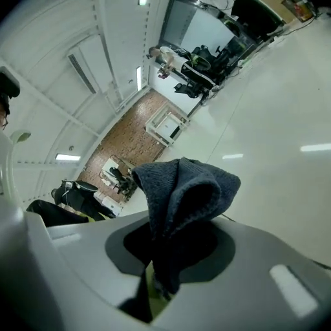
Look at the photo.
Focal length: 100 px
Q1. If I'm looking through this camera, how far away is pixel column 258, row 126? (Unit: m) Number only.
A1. 0.168

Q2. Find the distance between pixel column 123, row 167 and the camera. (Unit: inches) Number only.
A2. 153.2

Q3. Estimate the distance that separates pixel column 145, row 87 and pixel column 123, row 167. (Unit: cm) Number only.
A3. 389.7

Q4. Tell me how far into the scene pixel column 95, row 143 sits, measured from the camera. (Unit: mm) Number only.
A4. 3738

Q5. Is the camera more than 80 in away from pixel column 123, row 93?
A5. yes

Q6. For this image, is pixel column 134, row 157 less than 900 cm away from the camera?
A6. yes

